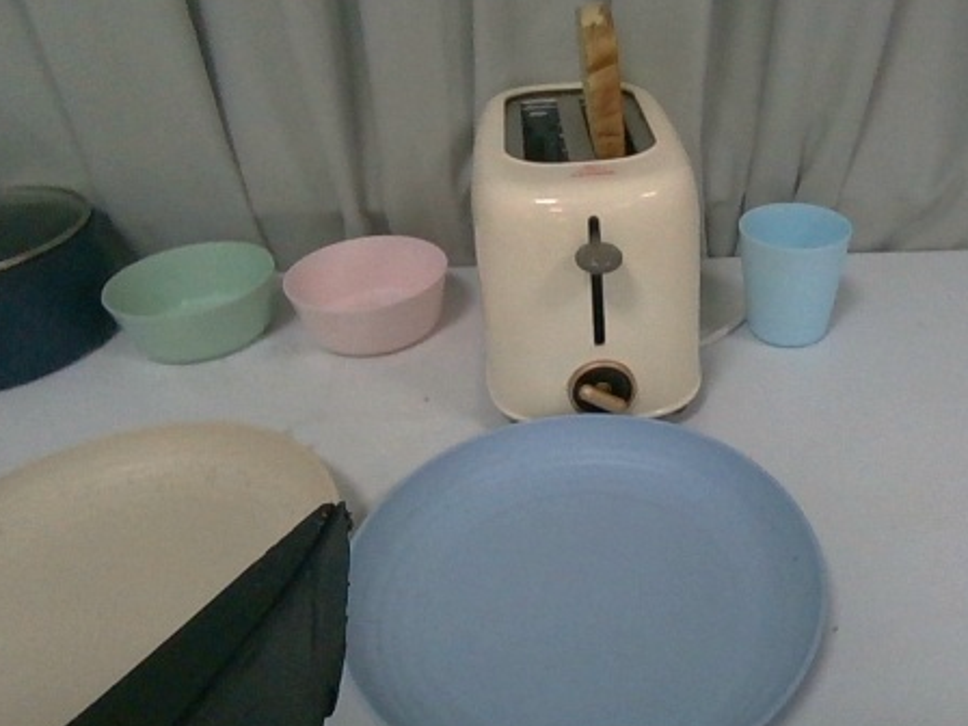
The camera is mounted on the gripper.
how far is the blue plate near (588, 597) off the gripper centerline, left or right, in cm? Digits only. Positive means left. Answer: 1.3
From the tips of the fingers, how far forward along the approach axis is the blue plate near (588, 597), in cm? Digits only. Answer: 21.8
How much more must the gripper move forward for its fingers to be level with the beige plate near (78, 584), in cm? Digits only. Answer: 23.1
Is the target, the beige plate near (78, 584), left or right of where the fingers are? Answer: left
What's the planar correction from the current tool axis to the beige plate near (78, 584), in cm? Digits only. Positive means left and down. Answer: (27.3, 26.7)
